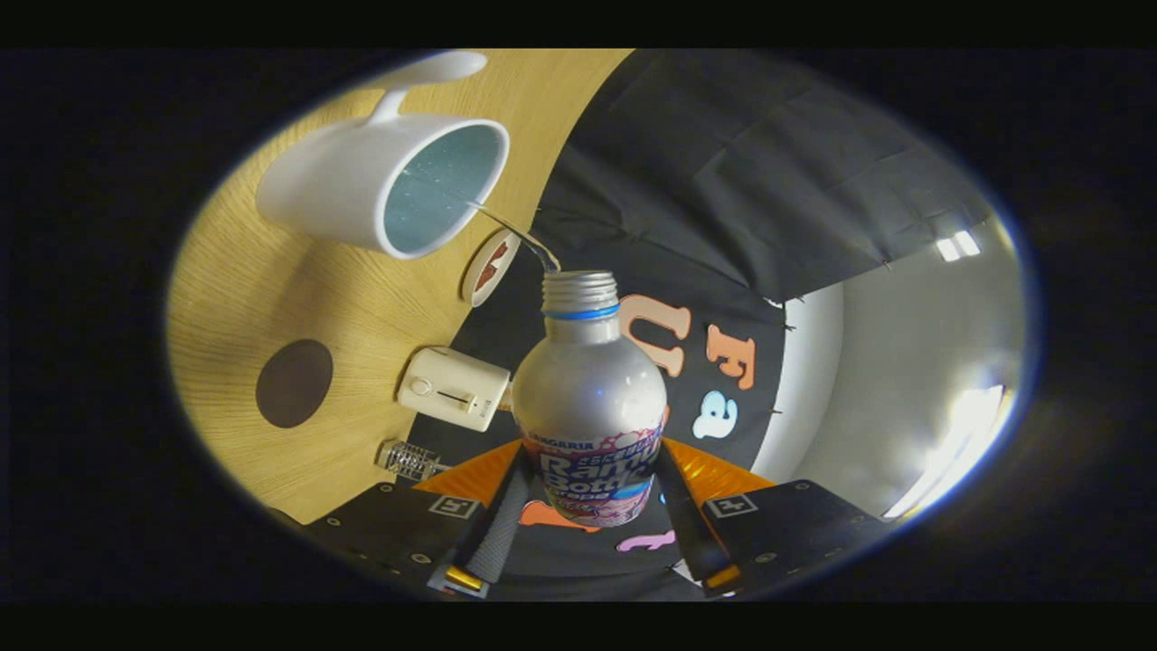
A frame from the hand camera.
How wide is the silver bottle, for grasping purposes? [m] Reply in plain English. Somewhere near 0.059 m.
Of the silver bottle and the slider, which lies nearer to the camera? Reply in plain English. The silver bottle is the nearer one.
